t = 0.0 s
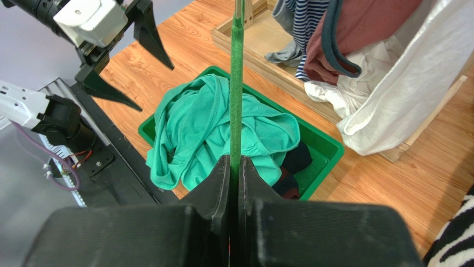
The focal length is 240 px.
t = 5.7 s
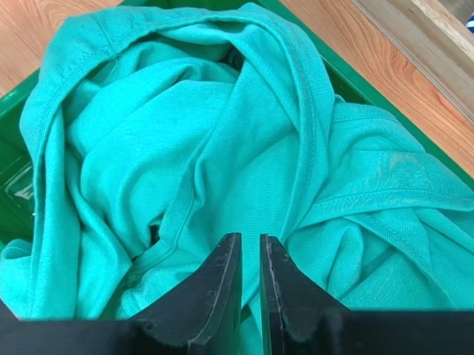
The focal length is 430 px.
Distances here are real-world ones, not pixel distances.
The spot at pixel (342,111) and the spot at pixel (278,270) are 5.5 inches apart.
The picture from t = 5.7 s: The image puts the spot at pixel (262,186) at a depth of 8.3 inches.
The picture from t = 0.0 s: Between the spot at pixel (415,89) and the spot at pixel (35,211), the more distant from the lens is the spot at pixel (35,211).
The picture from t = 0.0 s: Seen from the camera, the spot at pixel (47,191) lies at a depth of 21.9 inches.
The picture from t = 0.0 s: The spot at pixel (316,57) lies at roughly 17.2 inches from the camera.
